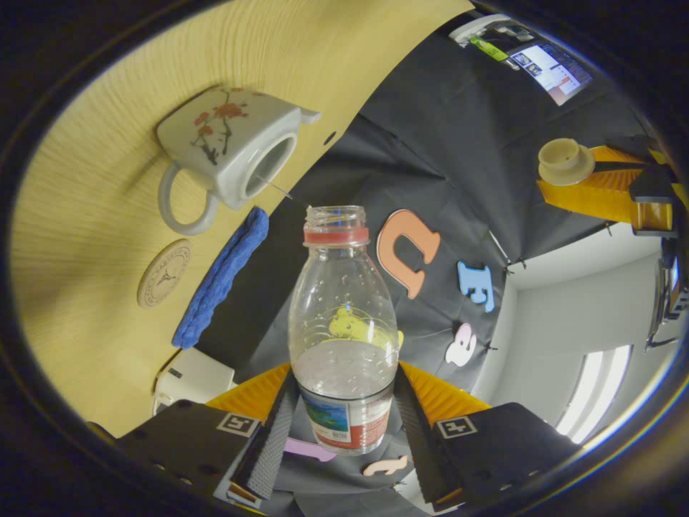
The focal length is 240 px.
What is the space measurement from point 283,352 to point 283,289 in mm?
218

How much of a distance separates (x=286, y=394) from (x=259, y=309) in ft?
1.844

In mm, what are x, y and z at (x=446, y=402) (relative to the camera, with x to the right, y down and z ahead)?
(48, 77, 80)

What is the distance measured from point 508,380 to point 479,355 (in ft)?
4.274

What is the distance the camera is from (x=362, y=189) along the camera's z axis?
2.742 feet

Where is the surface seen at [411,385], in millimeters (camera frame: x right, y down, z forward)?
(36, 77, 101)

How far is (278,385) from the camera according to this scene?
4.04 inches

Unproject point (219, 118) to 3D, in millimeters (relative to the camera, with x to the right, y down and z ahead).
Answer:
(-49, -63, 63)

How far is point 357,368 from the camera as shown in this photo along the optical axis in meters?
0.099

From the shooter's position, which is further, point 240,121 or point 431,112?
point 431,112

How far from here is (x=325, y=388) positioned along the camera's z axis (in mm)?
99

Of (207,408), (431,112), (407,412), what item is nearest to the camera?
(207,408)

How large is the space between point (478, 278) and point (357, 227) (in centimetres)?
128.2

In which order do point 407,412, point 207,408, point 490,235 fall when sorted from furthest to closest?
point 490,235
point 407,412
point 207,408

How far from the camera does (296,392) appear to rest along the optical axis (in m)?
0.117

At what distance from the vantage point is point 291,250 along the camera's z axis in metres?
0.678

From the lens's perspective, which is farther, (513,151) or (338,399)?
(513,151)

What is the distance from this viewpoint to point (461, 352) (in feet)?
3.136

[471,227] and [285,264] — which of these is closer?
[285,264]

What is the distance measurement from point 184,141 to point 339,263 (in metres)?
0.094

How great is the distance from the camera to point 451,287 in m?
1.000

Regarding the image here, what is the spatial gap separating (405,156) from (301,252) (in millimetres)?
728

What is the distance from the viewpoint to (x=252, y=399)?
85 millimetres
